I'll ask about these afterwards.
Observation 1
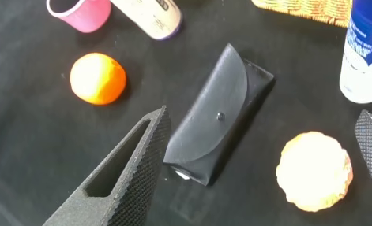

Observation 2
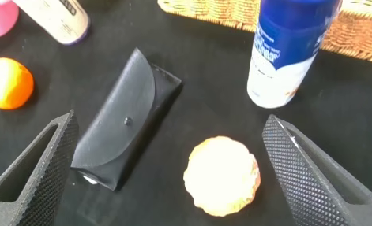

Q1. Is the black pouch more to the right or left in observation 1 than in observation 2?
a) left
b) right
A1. b

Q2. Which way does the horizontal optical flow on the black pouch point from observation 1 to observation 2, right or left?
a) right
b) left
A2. b

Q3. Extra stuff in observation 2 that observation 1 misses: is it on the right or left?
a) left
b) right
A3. b

